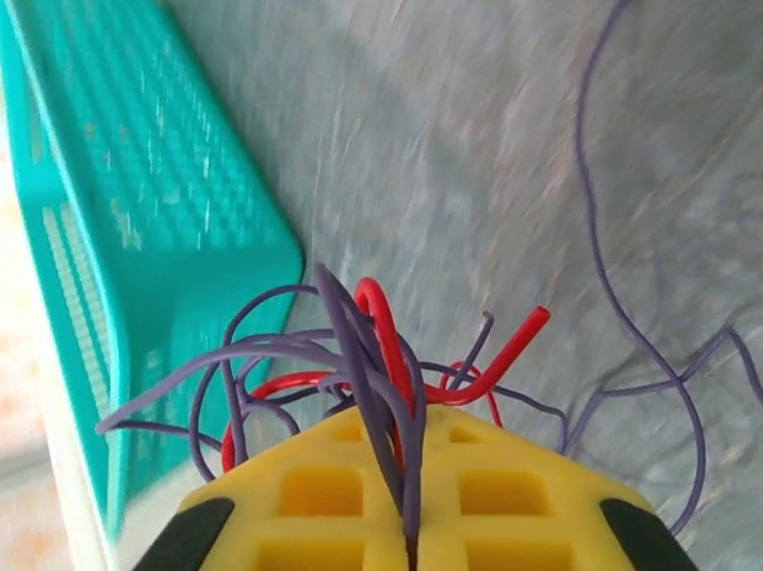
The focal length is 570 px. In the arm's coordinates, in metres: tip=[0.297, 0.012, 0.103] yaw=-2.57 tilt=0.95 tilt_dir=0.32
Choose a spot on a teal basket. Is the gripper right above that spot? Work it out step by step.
Teal basket: at (155, 226)
Spot straight below the gripper: (693, 308)
Gap right in the picture ≈ -0.205 m
Gap up in the picture ≈ -0.008 m (as if seen from straight overhead; perspective puts the point's pixel above the landing spot)
Picture right, in the arm's axes = (cos(yaw), sin(yaw)) = (cos(-2.57), sin(-2.57)) = (-0.841, -0.541)
Picture up, in the arm's axes = (-sin(yaw), cos(yaw)) = (0.541, -0.841)
Move = gap right × picture right + gap up × picture up = -0.205 × (-0.841, -0.541) + (-0.008) × (0.541, -0.841) = (0.168, 0.118) m
New position = tip + move = (0.297, 0.012) + (0.168, 0.118) = (0.465, 0.130) m
Length of the move = √(0.168² + 0.118²) = 0.205 m
Lined up (within 0.02 m)? 0.205 ≥ 0.02, so no
